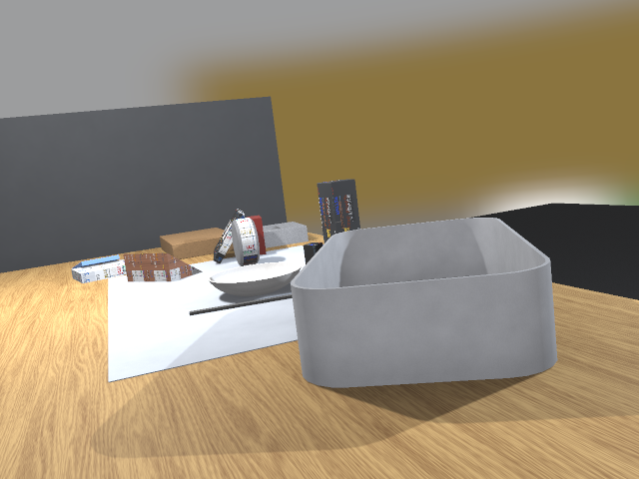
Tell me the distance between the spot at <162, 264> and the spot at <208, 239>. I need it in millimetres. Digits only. 283
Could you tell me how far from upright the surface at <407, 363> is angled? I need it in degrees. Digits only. 0
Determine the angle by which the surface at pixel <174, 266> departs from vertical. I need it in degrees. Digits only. 1
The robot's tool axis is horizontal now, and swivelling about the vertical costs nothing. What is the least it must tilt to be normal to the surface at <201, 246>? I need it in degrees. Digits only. 1
